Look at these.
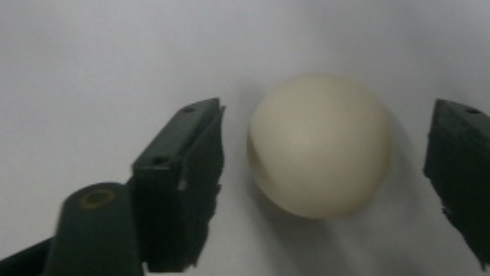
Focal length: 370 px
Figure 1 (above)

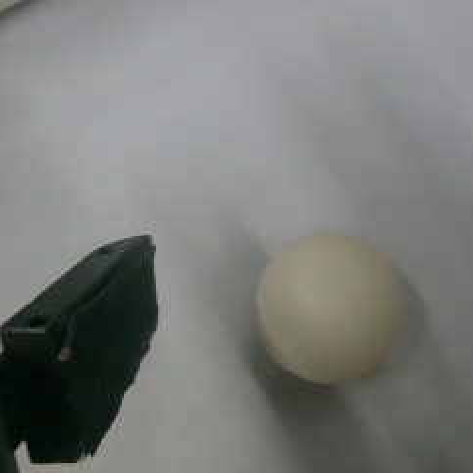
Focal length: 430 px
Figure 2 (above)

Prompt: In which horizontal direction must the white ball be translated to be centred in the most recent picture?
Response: left

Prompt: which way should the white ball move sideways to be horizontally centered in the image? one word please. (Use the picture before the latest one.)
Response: left

